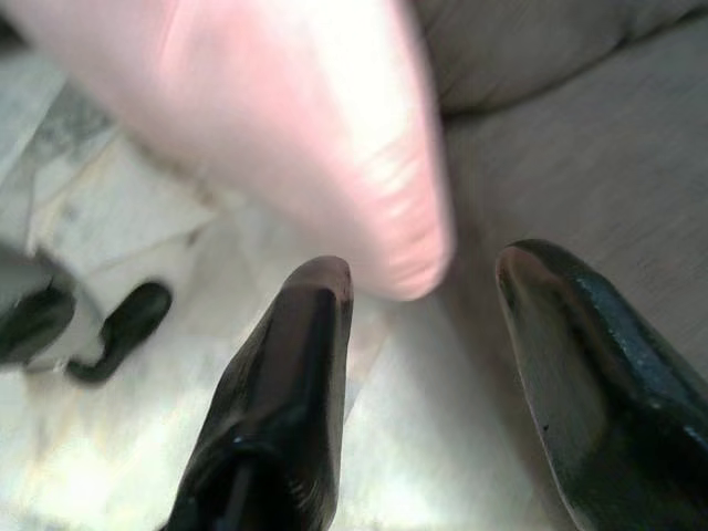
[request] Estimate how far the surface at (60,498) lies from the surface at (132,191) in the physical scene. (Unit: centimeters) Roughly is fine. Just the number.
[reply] 50
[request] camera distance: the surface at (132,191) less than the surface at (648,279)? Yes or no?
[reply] no
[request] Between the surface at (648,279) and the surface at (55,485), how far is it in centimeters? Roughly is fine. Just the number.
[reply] 80
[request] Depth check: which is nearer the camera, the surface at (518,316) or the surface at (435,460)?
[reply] surface at (518,316)
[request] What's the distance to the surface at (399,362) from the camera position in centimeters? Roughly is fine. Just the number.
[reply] 68
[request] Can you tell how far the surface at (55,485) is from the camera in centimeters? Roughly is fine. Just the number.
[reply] 66
